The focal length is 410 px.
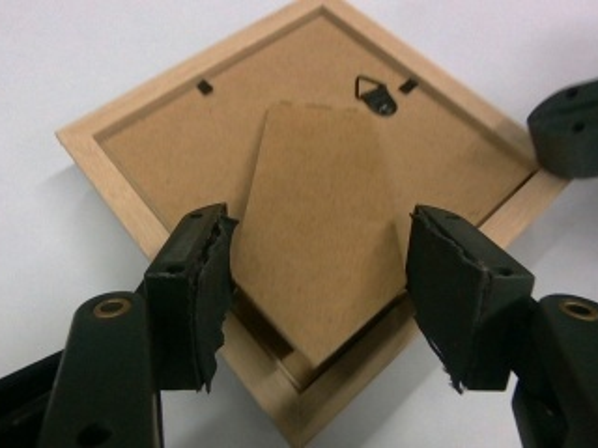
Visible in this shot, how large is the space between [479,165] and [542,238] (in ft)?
0.147

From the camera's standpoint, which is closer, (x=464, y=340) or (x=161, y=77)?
(x=464, y=340)

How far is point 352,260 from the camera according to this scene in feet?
0.313

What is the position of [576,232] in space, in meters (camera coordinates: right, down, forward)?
(0.105, 0.003, 0.157)

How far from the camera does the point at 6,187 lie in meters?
0.154

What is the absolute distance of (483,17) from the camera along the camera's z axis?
20.9cm

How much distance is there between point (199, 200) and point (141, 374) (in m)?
0.078

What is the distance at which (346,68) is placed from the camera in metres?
0.153

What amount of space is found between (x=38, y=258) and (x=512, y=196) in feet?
0.530

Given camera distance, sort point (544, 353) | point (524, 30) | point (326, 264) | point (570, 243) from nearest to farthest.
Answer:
point (544, 353) < point (326, 264) < point (570, 243) < point (524, 30)

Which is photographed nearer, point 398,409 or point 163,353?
point 163,353

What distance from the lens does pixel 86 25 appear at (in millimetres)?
197

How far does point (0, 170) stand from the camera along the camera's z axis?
158 mm

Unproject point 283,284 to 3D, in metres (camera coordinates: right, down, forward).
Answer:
(-0.004, 0.014, 0.091)

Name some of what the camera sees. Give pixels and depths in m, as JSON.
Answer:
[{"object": "brown cardboard easel stand", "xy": [320, 224], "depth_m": 0.100}]

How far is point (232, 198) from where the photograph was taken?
0.391 ft

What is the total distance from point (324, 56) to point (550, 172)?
0.287 feet

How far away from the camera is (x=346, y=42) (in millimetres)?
158
